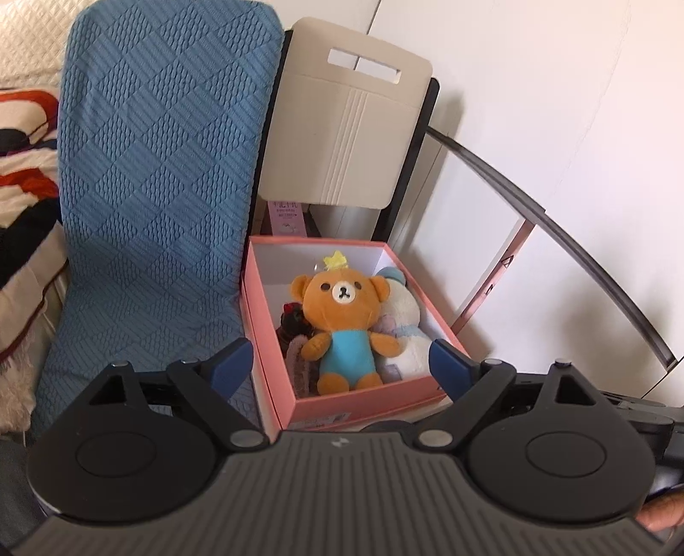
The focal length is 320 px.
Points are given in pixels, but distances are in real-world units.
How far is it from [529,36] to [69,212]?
3.085 ft

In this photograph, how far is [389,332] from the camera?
1.599ft

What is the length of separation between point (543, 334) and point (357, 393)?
1.138ft

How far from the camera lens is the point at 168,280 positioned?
0.546 metres

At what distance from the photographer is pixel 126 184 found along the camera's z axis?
1.435ft

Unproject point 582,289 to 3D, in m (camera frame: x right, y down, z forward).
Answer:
(0.387, 0.031, 0.406)

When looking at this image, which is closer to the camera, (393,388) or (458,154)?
(393,388)

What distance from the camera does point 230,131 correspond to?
0.441 meters

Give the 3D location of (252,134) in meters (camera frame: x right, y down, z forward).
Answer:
(-0.134, -0.207, 0.449)

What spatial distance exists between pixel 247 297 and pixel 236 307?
0.039m

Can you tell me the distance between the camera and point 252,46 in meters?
0.371

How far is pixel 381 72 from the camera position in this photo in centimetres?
53.4

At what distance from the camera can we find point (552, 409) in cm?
6.2

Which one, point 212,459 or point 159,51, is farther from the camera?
point 159,51

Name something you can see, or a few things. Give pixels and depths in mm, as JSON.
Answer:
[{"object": "blue textured cushion", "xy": [158, 180], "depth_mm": 455}, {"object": "pink box", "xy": [364, 404], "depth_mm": 402}, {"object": "pink-edged lid", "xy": [492, 278], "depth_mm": 575}, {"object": "brown teddy bear", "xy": [342, 319], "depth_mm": 460}, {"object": "dark toy", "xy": [293, 319], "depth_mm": 497}, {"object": "lilac plush", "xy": [295, 364], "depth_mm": 443}]

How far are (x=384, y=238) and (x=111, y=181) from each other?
1.967ft

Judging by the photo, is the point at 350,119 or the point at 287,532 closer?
the point at 287,532

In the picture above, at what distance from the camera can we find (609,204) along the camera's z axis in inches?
13.99
